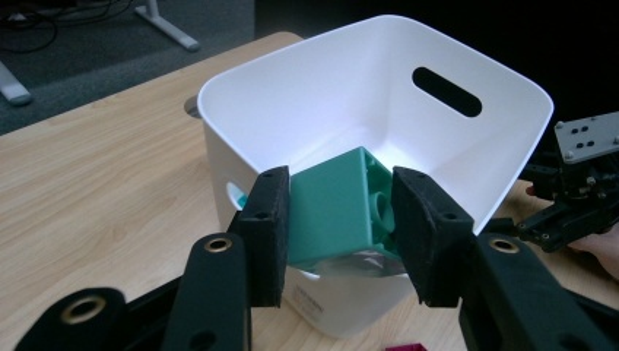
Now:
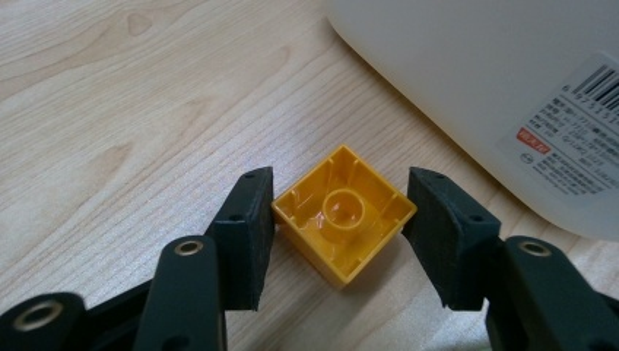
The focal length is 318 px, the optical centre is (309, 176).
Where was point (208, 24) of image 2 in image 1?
[158, 230]
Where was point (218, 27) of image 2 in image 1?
[164, 231]
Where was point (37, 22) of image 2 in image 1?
[59, 238]
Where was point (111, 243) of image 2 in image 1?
out of view
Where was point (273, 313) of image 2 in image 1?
out of view
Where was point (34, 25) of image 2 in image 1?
[58, 240]
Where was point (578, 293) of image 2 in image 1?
on the gripper
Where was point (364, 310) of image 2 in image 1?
out of view
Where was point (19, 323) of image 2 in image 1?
on the gripper
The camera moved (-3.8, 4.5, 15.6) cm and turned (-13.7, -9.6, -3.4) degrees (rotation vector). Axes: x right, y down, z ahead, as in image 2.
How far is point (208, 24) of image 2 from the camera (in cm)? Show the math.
Same point in image 1: (158, 230)
Lens distortion: small
Corrected for the turn = (158, 230) rotated by (13.7, 9.6, 3.4) degrees = (220, 145)
Parallax in y = 145 − 24 = 121 px
Pixels from centre = 145 − 176 = -31 px
Depth = (focal length × move down − pixels from centre × move ahead) ÷ parallax = (318 × 4.5 − (-31) × 15.6) ÷ 121 = (1431 − (-483.6)) ÷ 121 = 1914.6 ÷ 121 = 15.8 cm
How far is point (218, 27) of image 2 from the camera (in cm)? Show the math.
Same point in image 1: (164, 231)
Lens distortion: small
Corrected for the turn = (164, 231) rotated by (13.7, 9.6, 3.4) degrees = (225, 147)
Parallax in y = 147 − 27 = 120 px
Pixels from centre = 147 − 176 = -29 px
Depth = (focal length × move down − pixels from centre × move ahead) ÷ parallax = (318 × 4.5 − (-29) × 15.6) ÷ 120 = (1431 − (-452.4)) ÷ 120 = 1883.4 ÷ 120 = 15.7 cm
